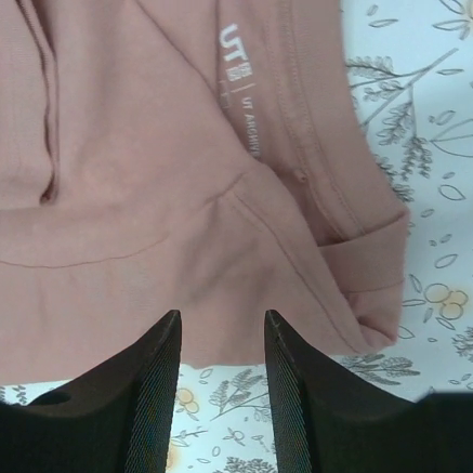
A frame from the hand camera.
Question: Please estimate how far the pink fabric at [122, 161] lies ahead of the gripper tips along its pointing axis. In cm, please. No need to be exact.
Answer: 9 cm

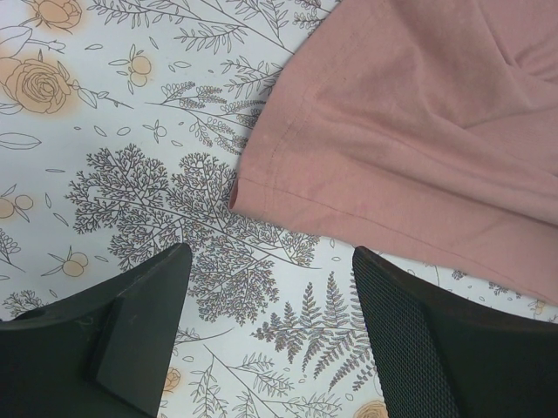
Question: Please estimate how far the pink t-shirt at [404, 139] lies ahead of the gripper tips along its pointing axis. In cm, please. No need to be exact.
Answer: 11 cm

